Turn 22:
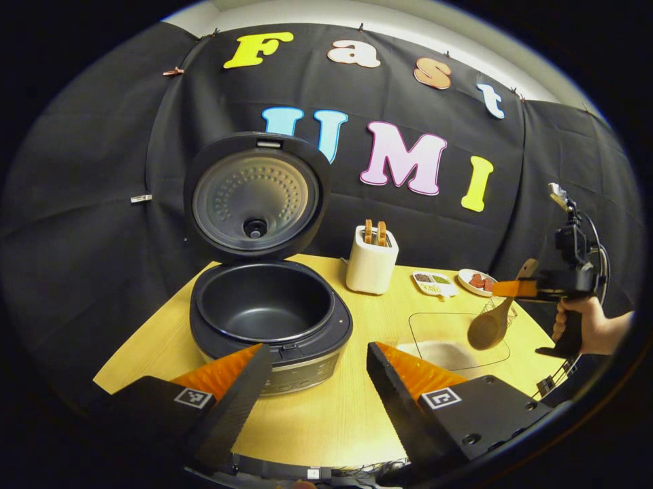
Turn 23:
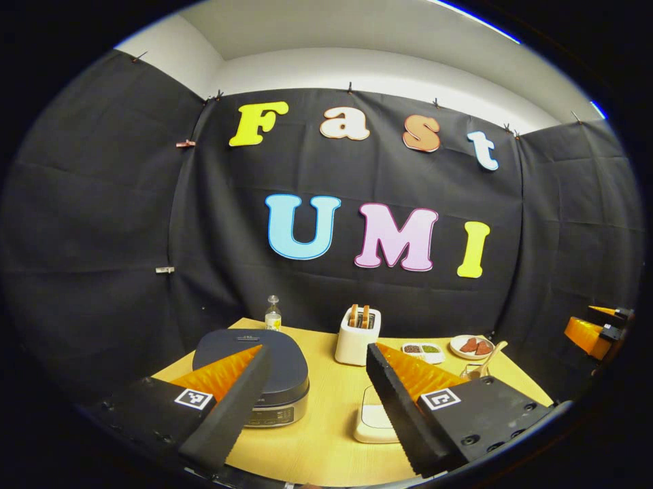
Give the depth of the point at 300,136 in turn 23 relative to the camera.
940 mm
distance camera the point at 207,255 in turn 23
965 mm
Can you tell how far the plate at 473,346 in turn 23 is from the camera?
654 mm
